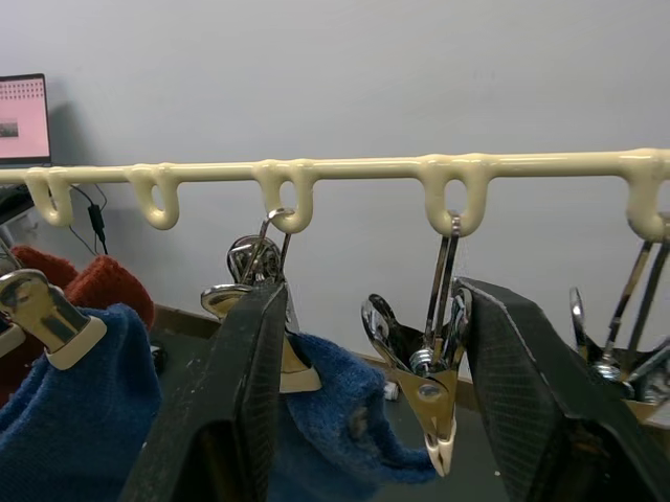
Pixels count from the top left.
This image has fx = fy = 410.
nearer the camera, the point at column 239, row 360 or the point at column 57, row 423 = the point at column 239, row 360
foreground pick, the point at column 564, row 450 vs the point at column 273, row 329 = the point at column 564, row 450
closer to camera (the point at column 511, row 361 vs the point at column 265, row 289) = the point at column 511, row 361
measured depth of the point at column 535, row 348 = 69 millimetres
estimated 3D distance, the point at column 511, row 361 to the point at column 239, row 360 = 48 millimetres
